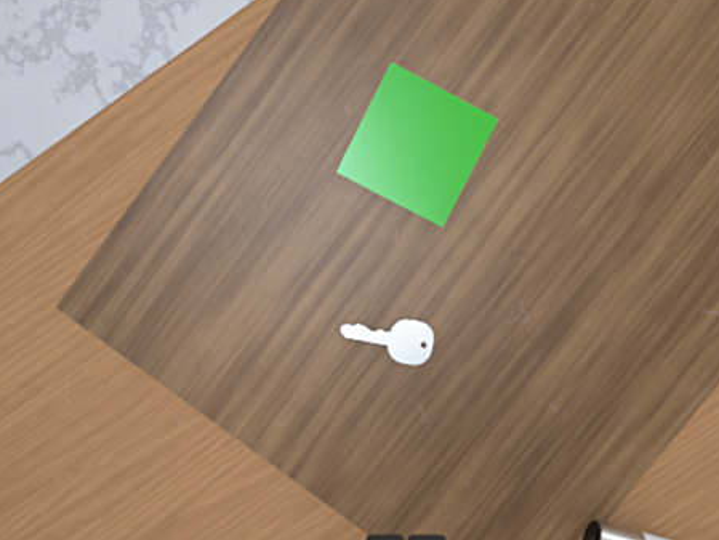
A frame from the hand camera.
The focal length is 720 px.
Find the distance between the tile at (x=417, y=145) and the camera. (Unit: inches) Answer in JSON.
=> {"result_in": 16.2}
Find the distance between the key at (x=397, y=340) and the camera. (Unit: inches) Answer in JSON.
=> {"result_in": 16.4}
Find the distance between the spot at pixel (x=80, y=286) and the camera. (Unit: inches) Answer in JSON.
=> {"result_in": 16.4}
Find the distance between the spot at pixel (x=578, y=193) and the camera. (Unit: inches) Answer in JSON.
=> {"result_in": 16.4}
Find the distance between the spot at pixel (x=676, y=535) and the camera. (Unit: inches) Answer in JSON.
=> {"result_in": 16.9}
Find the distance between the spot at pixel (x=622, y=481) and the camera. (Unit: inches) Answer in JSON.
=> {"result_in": 16.8}
